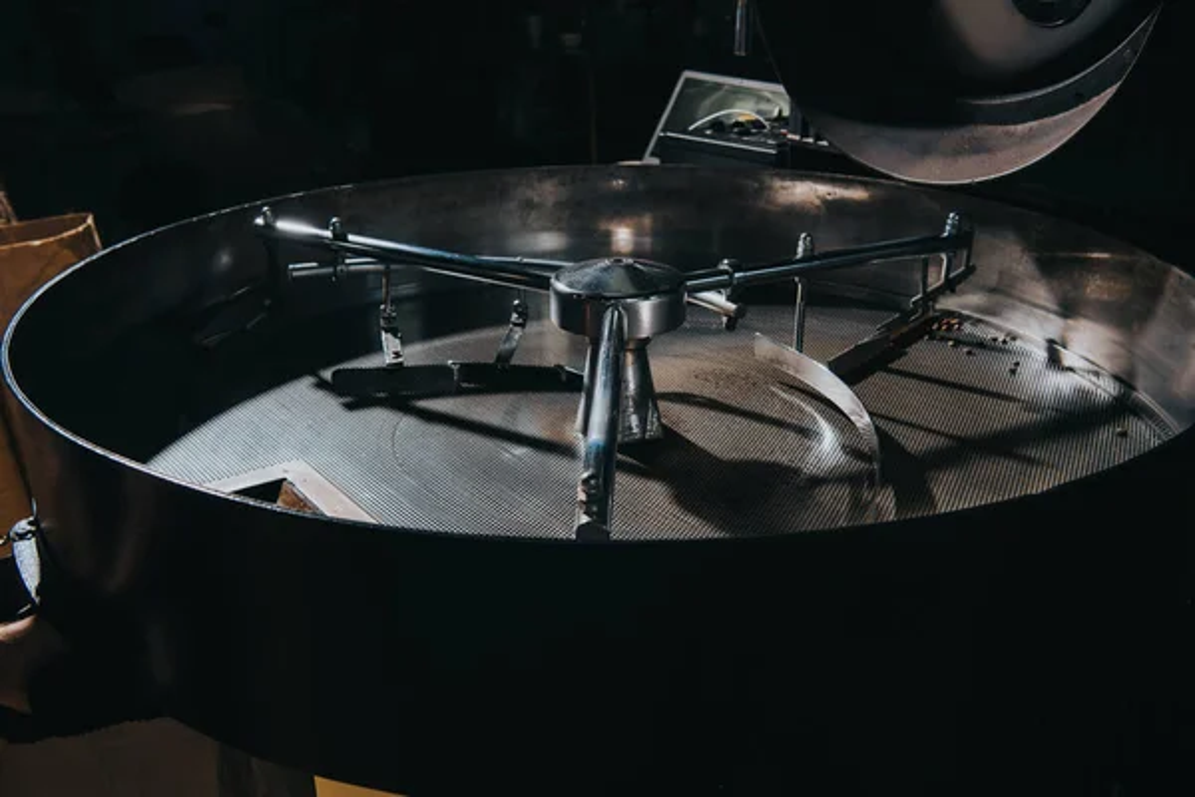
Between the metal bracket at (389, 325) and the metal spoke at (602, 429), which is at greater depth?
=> metal bracket
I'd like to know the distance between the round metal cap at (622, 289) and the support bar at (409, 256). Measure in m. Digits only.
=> 0.30
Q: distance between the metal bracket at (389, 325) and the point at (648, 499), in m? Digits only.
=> 0.42
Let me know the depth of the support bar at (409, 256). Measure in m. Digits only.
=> 1.75
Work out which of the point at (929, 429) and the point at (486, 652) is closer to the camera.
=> point at (486, 652)
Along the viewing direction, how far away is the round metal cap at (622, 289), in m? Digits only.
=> 1.56
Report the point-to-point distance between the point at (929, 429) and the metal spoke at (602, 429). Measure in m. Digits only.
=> 0.40
